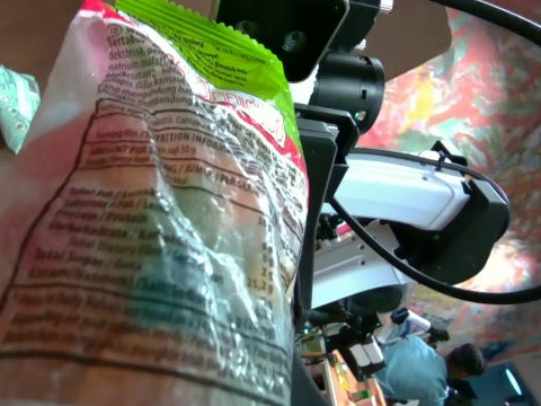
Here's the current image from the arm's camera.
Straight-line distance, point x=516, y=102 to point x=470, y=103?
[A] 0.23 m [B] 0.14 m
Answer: A
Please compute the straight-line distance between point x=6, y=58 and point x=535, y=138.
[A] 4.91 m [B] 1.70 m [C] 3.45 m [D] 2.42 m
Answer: D
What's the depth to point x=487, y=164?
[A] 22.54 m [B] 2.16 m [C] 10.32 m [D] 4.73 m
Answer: B
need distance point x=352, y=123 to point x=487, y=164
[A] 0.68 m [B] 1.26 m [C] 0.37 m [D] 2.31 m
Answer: D
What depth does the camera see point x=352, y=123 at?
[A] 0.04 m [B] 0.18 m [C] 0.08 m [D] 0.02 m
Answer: B
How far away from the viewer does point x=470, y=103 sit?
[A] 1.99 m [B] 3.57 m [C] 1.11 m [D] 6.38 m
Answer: A
